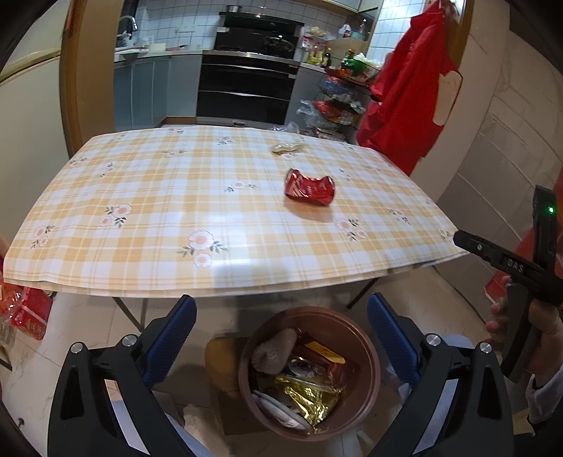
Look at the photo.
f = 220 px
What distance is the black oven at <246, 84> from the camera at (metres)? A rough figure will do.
1.68
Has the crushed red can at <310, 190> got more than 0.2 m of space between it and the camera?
Yes
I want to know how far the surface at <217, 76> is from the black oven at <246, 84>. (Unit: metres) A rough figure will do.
0.30
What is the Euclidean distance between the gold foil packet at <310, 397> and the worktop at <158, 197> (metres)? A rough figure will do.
0.48
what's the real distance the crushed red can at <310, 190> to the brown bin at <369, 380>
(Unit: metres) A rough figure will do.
0.39
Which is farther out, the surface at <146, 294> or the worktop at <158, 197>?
worktop at <158, 197>
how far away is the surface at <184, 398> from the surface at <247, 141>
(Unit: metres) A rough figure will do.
0.82
